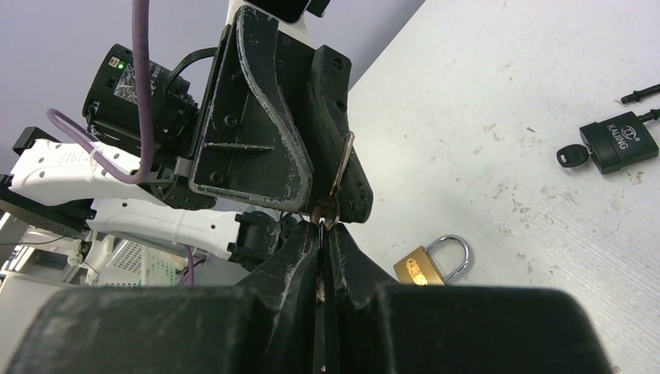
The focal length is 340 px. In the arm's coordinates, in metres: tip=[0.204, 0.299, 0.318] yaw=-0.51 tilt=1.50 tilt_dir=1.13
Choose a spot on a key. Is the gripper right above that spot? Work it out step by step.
Key: pixel (326, 206)
Going straight down, the gripper lands at: (524, 333)
Gap right in the image ≈ 0.012 m, ignoring height (the point only appears left of the landing spot because of the viewpoint)
Gap up in the image ≈ 0.002 m
Image right, in the arm's axes = (cos(yaw), sin(yaw)) = (cos(-0.51), sin(-0.51)) = (0.873, -0.488)
Image up, in the arm's axes = (-sin(yaw), cos(yaw)) = (0.488, 0.873)
Move = gap right × image right + gap up × image up = 0.012 × (0.873, -0.488) + 0.002 × (0.488, 0.873) = (0.011, -0.004) m
Target = tip + move = (0.204, 0.299) + (0.011, -0.004) = (0.215, 0.295) m
Length of the move = √(0.011² + (-0.004)²) = 0.012 m
Lined up (within 0.02 m)? 0.012 < 0.02, so yes
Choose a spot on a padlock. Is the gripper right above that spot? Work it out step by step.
Padlock: pixel (416, 269)
Going straight down, the gripper lands at: (524, 333)
Gap right in the image ≈ -0.104 m
Gap up in the image ≈ 0.092 m
Image right, in the arm's axes = (cos(yaw), sin(yaw)) = (cos(-0.51), sin(-0.51)) = (0.873, -0.488)
Image up, in the arm's axes = (-sin(yaw), cos(yaw)) = (0.488, 0.873)
Move = gap right × image right + gap up × image up = -0.104 × (0.873, -0.488) + 0.092 × (0.488, 0.873) = (-0.046, 0.131) m
Target = tip + move = (0.204, 0.299) + (-0.046, 0.131) = (0.158, 0.430) m
Length of the move = √((-0.046)² + 0.131²) = 0.139 m
Lined up (within 0.02 m)? 0.139 ≥ 0.02, so no
